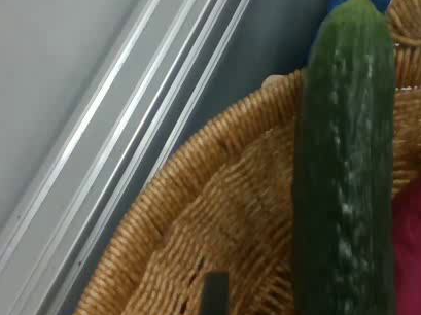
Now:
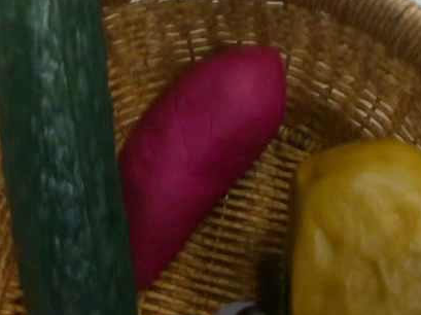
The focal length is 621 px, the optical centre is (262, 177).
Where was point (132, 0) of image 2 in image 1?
[403, 88]
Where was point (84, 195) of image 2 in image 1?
[373, 272]
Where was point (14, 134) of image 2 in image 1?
[318, 205]
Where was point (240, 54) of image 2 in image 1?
out of view
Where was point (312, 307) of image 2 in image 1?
out of view
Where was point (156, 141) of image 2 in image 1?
[419, 225]
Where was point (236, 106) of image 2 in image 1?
out of view
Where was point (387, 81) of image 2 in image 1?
out of view
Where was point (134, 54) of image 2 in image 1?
hidden
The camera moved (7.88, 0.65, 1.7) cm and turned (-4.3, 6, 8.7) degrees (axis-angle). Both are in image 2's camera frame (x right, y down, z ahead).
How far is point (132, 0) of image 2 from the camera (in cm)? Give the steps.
Match in image 1: (403, 88)
Lens distortion: small
With the camera's turn undone = (403, 88) rotated by (4.3, -6, -8.7) degrees = (319, 26)
Disparity in x = 319 - 132 = 187 px
Pixels from centre = 319 - 262 = 57 px
Depth = (focal length * move right - pixels from centre * move ahead) / disparity = (621 * 7.88 - 57 * 1.7) / 187 = (4893.48 - 96.9) / 187 = 4796.58 / 187 = 25.7 cm
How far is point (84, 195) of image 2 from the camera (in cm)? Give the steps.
Match in image 1: (373, 272)
Lens distortion: small
With the camera's turn undone = (373, 272) rotated by (4.3, -6, -8.7) degrees = (316, 211)
Disparity in x = 316 - 84 = 232 px
Pixels from centre = 316 - 262 = 54 px
Depth = (focal length * move right - pixels from centre * move ahead) / disparity = (621 * 7.88 - 54 * 1.7) / 232 = (4893.48 - 91.8) / 232 = 4801.68 / 232 = 20.7 cm
